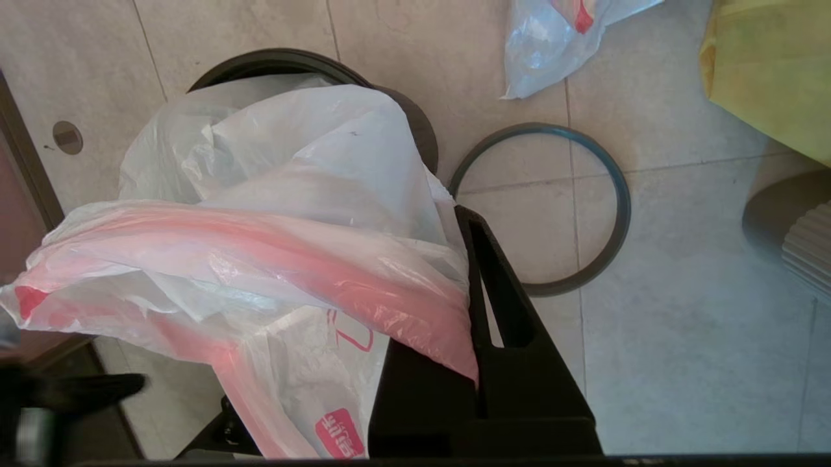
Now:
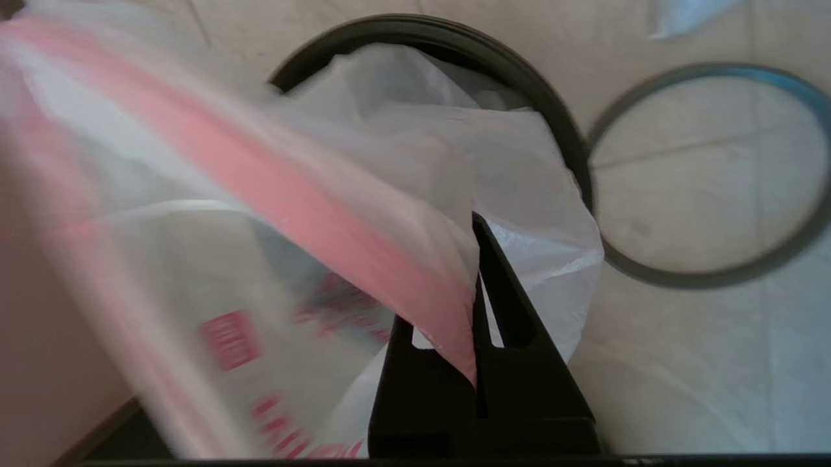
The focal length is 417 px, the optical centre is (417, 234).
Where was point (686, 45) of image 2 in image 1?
[527, 107]
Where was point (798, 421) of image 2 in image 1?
[604, 408]
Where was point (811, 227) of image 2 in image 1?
[608, 252]
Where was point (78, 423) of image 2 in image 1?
out of view
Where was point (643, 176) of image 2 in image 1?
[497, 202]
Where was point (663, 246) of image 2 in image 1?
[511, 260]
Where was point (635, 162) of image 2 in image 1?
[492, 190]
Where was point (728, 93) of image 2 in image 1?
[554, 146]
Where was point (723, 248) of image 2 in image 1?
[553, 264]
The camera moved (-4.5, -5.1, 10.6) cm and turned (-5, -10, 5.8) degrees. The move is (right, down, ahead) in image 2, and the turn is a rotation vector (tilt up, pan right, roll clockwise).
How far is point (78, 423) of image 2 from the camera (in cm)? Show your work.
In image 1: out of view, so can't triangulate
Depth by eye ≈ 63.1 cm
